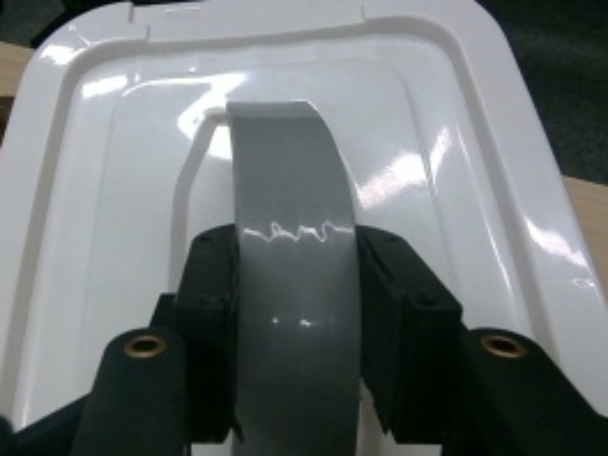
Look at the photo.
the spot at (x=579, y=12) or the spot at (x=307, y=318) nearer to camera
The spot at (x=307, y=318)
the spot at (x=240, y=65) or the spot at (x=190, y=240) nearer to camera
The spot at (x=190, y=240)
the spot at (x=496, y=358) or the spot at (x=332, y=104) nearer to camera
The spot at (x=496, y=358)
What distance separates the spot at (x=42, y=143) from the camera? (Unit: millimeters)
About 160 mm
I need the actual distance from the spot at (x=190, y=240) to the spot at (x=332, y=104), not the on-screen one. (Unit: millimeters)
About 68 mm
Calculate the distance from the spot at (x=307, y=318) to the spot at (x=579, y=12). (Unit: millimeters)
About 1872 mm
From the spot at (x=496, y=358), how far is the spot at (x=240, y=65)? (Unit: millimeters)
About 143 mm
